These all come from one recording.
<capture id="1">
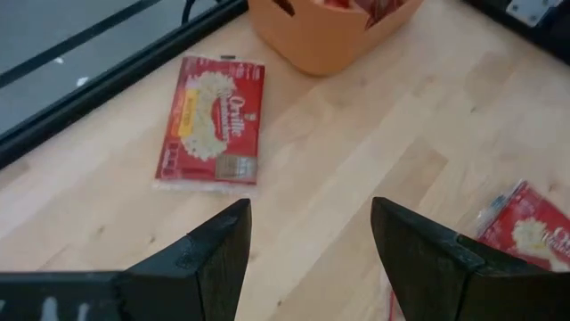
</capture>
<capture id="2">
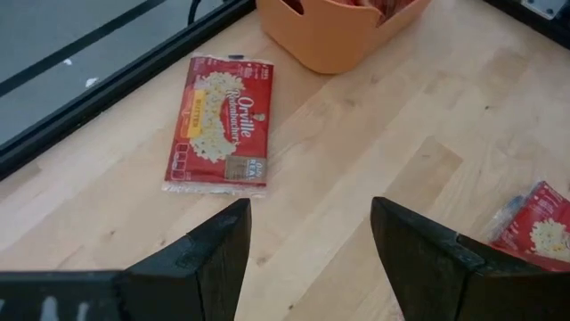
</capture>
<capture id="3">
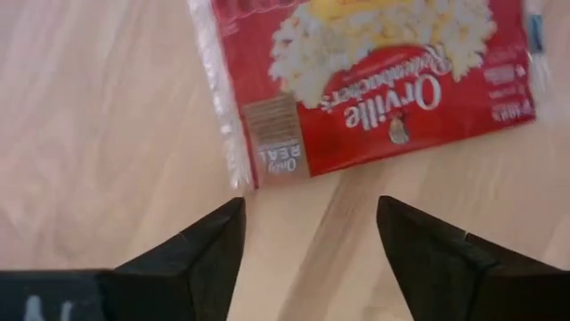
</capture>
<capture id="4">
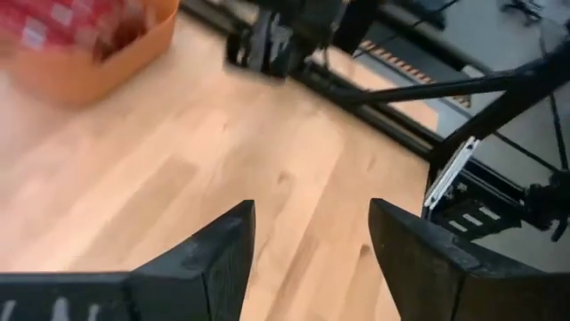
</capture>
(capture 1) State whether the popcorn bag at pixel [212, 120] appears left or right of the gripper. left
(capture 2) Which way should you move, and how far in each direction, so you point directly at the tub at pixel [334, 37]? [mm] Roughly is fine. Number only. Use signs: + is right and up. +40, +78
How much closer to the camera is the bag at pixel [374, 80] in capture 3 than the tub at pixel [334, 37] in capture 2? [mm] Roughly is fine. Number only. 161
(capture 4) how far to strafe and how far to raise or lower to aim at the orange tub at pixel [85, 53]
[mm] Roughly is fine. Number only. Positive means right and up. -253, +62
